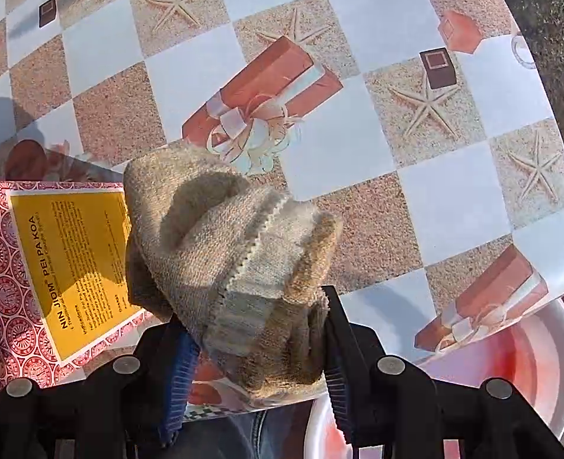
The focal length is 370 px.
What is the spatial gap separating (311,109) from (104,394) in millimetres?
195

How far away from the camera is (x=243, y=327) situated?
0.090 m

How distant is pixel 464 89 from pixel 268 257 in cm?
19.1

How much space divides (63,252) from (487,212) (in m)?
0.240

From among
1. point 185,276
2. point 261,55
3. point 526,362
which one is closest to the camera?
point 185,276

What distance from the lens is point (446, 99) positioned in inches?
8.15

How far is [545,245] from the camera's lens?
0.211 m

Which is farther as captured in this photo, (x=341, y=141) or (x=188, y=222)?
(x=341, y=141)

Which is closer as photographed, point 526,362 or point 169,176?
point 169,176

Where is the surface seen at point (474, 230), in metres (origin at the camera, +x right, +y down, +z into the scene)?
(0.126, 0.003, 0.215)

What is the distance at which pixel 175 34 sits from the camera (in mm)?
217

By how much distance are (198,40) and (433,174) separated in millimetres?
177

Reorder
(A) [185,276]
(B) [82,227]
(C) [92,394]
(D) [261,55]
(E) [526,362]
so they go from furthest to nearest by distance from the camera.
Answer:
(E) [526,362], (D) [261,55], (B) [82,227], (A) [185,276], (C) [92,394]

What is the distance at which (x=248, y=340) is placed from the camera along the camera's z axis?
0.090 meters

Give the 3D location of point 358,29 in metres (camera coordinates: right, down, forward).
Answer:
(0.051, -0.127, 0.207)

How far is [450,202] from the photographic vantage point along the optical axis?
0.706 feet

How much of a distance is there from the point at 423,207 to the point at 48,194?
0.205 metres

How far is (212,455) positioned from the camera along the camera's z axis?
32.7 cm

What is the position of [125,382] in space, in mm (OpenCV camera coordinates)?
(-34, 34, 71)

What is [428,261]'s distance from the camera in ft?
0.726

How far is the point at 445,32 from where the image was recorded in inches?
7.88

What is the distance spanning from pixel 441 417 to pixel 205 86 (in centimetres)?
22.0

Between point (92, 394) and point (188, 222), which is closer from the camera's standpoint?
point (92, 394)
